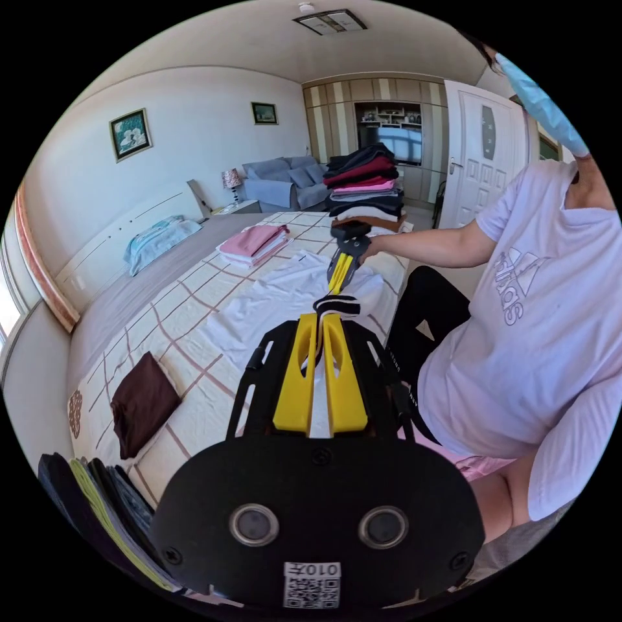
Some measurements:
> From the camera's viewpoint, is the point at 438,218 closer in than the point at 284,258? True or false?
False.
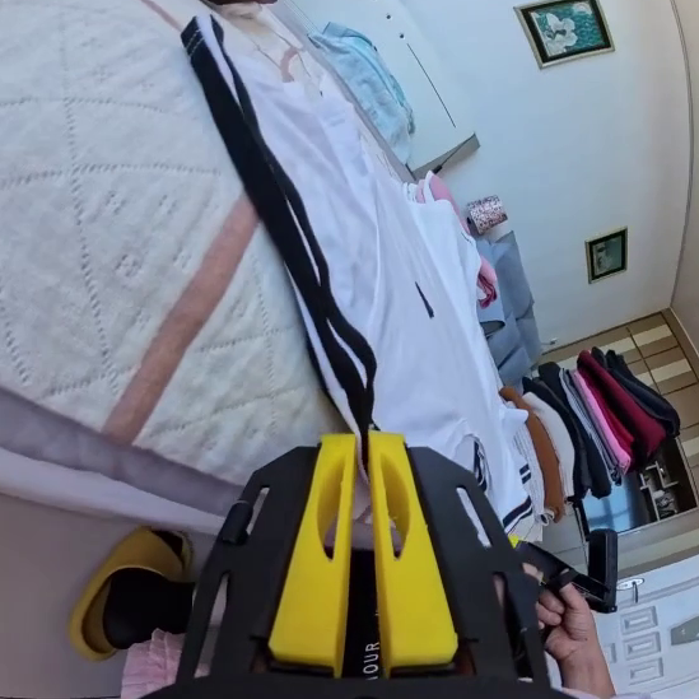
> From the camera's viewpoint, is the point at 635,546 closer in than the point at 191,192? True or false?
False.
